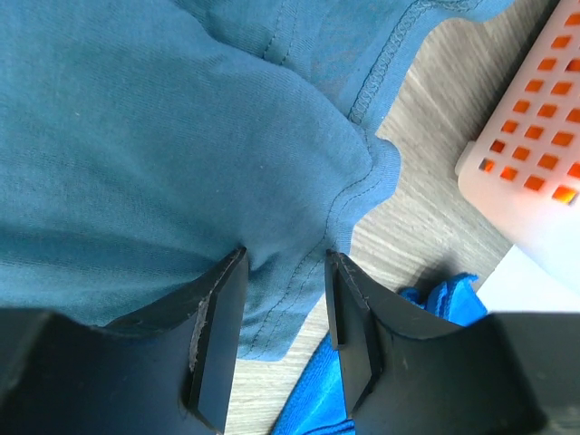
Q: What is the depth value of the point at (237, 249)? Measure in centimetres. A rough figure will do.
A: approx. 14 centimetres
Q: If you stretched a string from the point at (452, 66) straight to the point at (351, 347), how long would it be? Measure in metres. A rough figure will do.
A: approx. 0.14 metres
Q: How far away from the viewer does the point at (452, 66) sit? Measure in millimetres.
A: approx. 166 millimetres
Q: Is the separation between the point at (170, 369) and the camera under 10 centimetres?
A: yep
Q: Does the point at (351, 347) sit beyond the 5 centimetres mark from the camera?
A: yep
